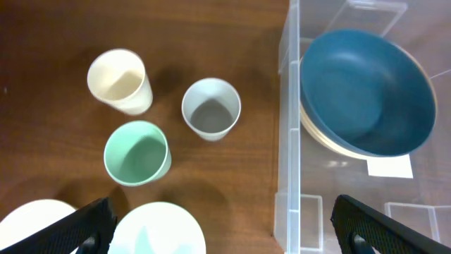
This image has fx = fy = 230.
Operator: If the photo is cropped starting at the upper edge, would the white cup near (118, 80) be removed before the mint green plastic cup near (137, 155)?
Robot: yes
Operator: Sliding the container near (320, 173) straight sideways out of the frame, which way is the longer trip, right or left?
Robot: left
